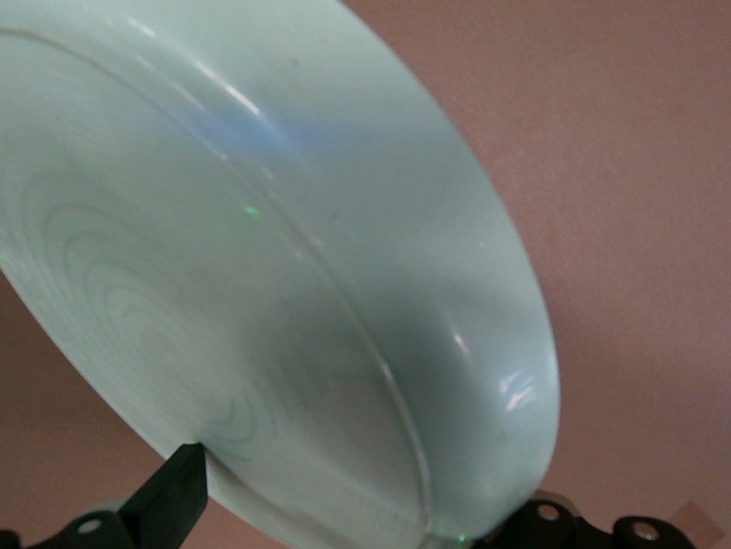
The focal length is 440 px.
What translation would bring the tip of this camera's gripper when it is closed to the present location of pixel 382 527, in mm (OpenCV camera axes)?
(14, 2, -50)

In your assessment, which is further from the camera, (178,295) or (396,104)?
(178,295)

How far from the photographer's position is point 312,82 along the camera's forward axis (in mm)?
72

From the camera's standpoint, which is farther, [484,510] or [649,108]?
[649,108]

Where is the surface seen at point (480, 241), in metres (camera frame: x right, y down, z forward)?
(0.021, -0.007, 0.082)

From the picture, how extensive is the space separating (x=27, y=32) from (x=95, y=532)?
103mm

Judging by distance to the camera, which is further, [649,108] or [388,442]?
[649,108]

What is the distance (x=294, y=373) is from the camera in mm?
96

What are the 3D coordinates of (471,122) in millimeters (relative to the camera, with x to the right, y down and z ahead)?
(40, -62, 174)

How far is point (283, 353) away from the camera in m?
0.095

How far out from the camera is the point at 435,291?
78mm

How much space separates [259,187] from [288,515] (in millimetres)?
115

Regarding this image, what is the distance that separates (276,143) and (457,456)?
0.068 meters

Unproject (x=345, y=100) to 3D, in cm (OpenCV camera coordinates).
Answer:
(-0.4, -3.0, 7.3)

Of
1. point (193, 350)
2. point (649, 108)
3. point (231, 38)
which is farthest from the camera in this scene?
point (649, 108)

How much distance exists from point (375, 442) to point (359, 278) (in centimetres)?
3.9

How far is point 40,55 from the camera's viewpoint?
0.265 feet

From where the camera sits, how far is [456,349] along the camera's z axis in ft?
0.264

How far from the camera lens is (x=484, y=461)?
9.0 cm

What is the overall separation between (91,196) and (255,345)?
0.166ft

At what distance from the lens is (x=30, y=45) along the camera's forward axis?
8.0 cm

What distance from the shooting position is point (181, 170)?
0.079m

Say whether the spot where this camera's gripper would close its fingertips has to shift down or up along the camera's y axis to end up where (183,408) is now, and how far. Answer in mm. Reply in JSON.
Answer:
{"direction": "up", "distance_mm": 21}

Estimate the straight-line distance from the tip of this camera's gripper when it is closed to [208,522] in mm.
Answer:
124

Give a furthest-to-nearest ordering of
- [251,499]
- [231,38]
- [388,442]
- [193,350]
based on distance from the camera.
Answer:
[251,499] > [193,350] > [388,442] > [231,38]

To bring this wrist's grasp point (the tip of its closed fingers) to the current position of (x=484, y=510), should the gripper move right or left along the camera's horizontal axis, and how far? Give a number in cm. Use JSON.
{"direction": "right", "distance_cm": 3.6}

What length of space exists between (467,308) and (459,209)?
0.018 meters
